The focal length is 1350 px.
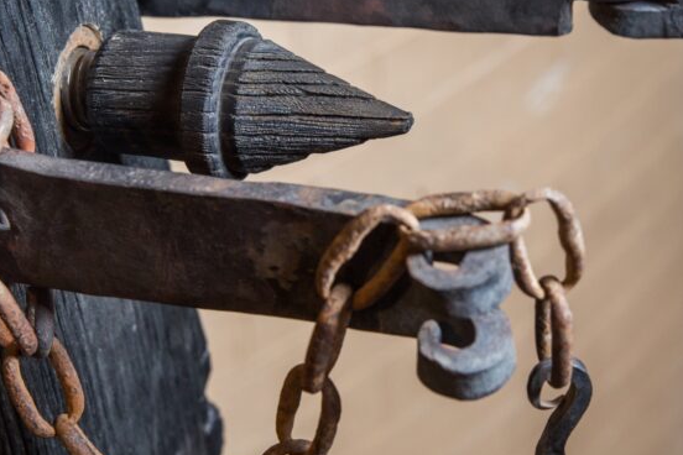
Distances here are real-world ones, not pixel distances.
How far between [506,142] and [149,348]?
73 cm

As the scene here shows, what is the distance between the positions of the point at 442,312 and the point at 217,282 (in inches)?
4.0

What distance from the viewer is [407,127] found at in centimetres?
55

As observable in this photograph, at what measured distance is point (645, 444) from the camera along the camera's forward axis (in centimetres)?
186

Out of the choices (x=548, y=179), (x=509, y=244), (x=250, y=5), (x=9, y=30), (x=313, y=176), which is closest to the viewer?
(x=509, y=244)

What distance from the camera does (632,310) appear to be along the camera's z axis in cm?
172

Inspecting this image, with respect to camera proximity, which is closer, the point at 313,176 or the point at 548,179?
the point at 313,176

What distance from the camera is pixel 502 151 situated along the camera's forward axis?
1331mm

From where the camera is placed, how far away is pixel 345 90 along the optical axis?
0.55m

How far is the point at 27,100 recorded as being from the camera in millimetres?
559

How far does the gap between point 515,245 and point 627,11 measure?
23 cm

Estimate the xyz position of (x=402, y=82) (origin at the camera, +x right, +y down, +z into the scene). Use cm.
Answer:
(5, -12, 116)

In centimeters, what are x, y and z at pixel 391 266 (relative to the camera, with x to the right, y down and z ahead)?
(2, 1, 46)

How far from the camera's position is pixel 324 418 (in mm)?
505

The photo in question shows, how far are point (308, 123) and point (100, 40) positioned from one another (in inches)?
4.2

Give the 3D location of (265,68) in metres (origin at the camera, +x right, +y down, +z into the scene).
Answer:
(-0.03, -0.07, 0.56)

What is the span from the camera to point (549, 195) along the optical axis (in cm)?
44

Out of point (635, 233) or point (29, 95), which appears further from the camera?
point (635, 233)

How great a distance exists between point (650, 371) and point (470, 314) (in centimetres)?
144

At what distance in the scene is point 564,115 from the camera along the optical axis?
1.43 meters

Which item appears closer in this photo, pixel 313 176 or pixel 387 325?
pixel 387 325

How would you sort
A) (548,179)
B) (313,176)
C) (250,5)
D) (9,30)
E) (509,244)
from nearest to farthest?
(509,244)
(9,30)
(250,5)
(313,176)
(548,179)

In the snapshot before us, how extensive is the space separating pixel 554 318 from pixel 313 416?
76 cm
